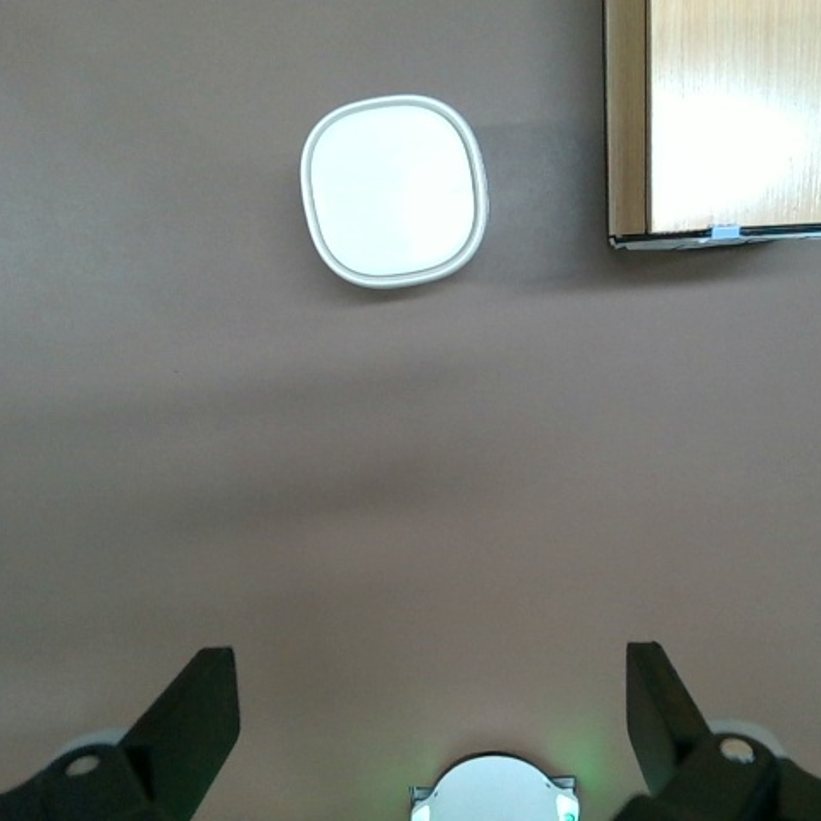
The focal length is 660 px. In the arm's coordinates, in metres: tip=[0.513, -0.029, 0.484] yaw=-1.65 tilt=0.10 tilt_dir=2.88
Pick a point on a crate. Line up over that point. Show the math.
Crate: at (763, 120)
Going straight down, the gripper lands at: (480, 350)
Offset right in the picture ~ 0.195 m
Offset up in the picture ~ 0.173 m
Picture right, in the arm's axes = (cos(yaw), sin(yaw)) = (cos(-1.65), sin(-1.65)) = (-0.079, -0.997)
Picture up, in the arm's axes = (-sin(yaw), cos(yaw)) = (0.997, -0.079)
Move = offset right * picture right + offset up * picture up = 0.195 * (-0.079, -0.997) + 0.173 * (0.997, -0.079) = (0.157, -0.208) m
Target = tip + move = (0.513, -0.029) + (0.157, -0.208) = (0.670, -0.237) m
Length of the move = sqrt(0.157**2 + (-0.208)**2) = 0.261 m
Lined up before moving (within 0.02 m)? 0.261 >= 0.02, so no
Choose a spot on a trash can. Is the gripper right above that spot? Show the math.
Trash can: at (395, 189)
Going straight down, the gripper lands at: (480, 350)
Offset right in the picture ~ -0.056 m
Offset up in the picture ~ 0.136 m
Picture right, in the arm's axes = (cos(yaw), sin(yaw)) = (cos(-1.65), sin(-1.65)) = (-0.079, -0.997)
Picture up, in the arm's axes = (-sin(yaw), cos(yaw)) = (0.997, -0.079)
Move = offset right * picture right + offset up * picture up = -0.056 * (-0.079, -0.997) + 0.136 * (0.997, -0.079) = (0.140, 0.045) m
Target = tip + move = (0.513, -0.029) + (0.140, 0.045) = (0.653, 0.016) m
Length of the move = sqrt(0.140**2 + 0.045**2) = 0.147 m
Lined up (within 0.02 m)? 0.147 >= 0.02, so no
